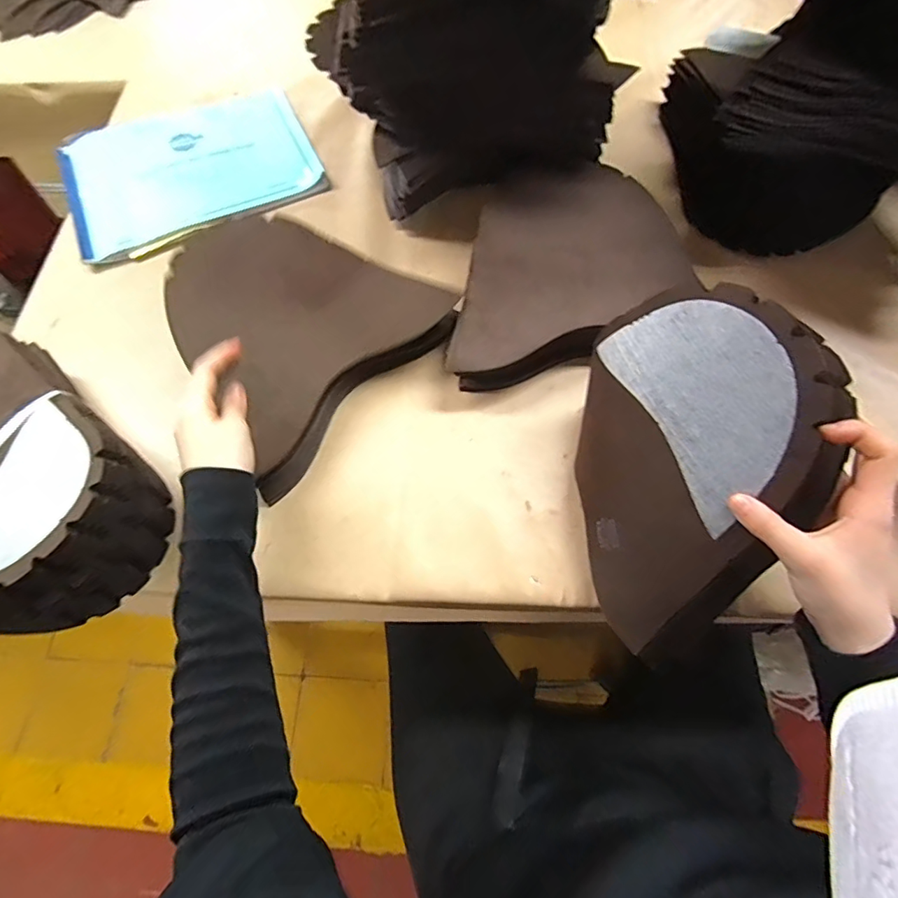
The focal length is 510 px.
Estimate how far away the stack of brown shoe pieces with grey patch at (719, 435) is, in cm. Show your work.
Opposite edges: (666, 292), (666, 659)
Actual span: about 26.6 cm
Apparent span = 659 - 292 = 367 px
Distance = focal length * actual span / apparent span = 510 * 26.6 / 367 = 37.0 cm
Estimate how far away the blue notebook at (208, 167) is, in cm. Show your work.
Opposite edges: (68, 209), (305, 132)
Actual span: about 31.1 cm
Apparent span = sqrt((305 - 68)^2 + (209 - 132)^2) = 249 px
Distance = focal length * actual span / apparent span = 510 * 31.1 / 249 = 63.7 cm
